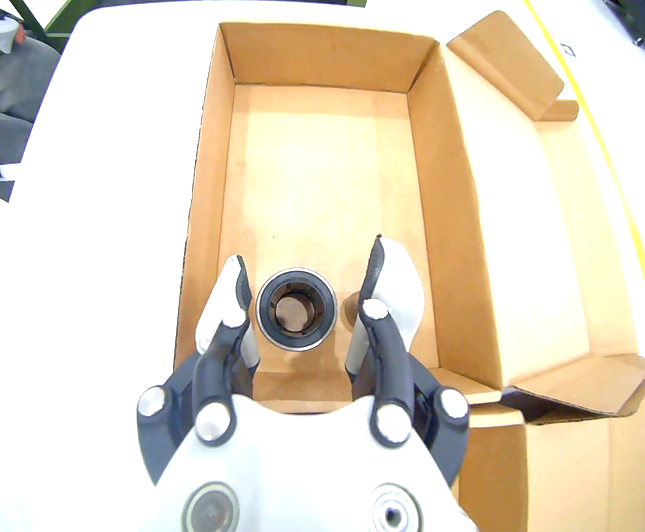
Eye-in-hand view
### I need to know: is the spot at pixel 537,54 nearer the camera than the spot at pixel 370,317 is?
no

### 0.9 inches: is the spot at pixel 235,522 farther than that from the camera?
yes

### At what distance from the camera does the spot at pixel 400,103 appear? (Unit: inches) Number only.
10.9

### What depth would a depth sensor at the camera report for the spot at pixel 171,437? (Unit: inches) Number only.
2.4

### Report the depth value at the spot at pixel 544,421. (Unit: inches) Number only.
5.6

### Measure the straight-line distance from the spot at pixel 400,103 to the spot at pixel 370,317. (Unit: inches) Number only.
11.5

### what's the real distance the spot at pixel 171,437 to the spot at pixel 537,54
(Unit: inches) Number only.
16.7

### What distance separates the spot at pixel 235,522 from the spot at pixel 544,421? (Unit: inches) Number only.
8.0

